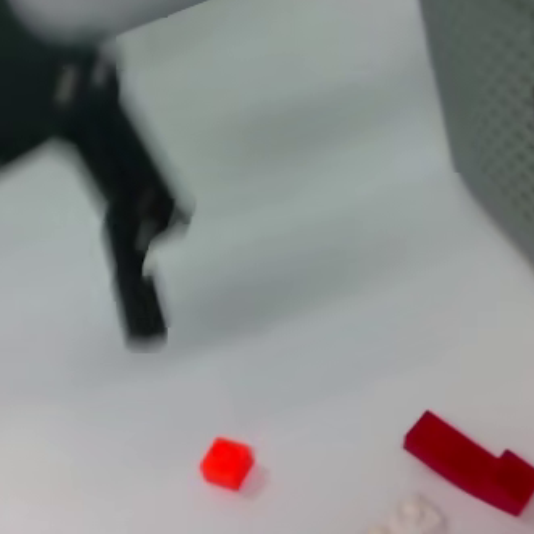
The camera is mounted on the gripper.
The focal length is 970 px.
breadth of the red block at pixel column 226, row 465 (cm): 2
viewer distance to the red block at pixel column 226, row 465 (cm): 39
